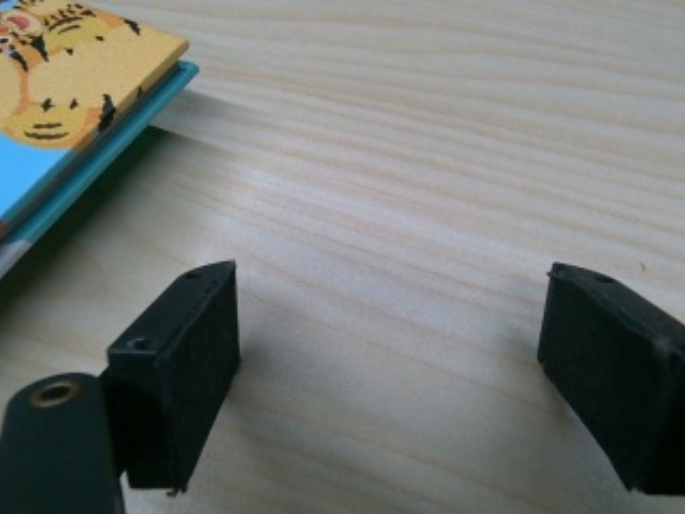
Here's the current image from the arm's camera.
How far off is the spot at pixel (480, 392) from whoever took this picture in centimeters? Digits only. 10
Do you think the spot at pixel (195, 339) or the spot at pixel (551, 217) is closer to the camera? spot at pixel (195, 339)
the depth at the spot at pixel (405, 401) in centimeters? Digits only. 10
